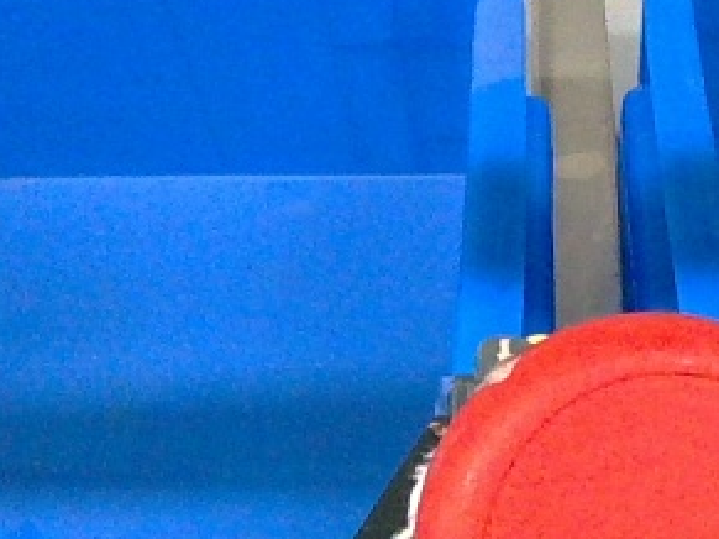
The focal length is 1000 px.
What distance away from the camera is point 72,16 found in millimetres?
419

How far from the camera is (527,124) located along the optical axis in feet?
0.903

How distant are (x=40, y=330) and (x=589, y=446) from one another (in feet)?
1.354

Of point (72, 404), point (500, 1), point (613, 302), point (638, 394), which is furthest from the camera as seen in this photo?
point (72, 404)

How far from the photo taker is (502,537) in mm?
69

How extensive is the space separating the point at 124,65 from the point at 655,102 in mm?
249

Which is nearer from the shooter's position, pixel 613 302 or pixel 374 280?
pixel 613 302

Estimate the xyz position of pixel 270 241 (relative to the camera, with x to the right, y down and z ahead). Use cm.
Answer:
(-3.8, -1.3, 45.9)

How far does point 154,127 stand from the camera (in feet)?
1.524

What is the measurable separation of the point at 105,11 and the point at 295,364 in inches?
6.29

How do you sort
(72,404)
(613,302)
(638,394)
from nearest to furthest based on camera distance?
(638,394)
(613,302)
(72,404)

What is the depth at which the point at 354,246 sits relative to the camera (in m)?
0.449

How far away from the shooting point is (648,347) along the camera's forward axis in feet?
0.232

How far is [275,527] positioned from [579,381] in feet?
1.067

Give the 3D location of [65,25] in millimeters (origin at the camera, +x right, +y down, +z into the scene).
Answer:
(-116, -98, 425)

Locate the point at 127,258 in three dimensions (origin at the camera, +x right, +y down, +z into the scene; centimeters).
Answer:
(-10.0, -0.5, 46.7)

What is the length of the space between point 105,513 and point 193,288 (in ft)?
0.333

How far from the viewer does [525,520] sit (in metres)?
0.069

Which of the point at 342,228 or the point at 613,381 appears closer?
the point at 613,381

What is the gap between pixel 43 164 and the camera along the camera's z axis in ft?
1.618

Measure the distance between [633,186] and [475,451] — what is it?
22.5 centimetres

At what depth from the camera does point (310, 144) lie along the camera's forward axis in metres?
0.459

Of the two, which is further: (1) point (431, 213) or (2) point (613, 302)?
(1) point (431, 213)
